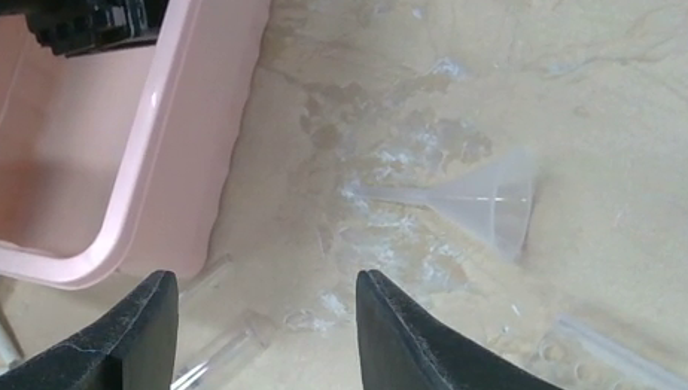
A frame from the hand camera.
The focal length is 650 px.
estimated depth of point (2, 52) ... 44.5 cm.
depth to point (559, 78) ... 41.6 cm.
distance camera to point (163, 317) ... 12.1 cm.
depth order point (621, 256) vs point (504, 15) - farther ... Point (504, 15).
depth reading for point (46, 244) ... 45.9 cm.
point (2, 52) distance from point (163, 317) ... 40.8 cm.
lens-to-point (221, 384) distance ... 40.4 cm.
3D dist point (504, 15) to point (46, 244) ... 35.8 cm.
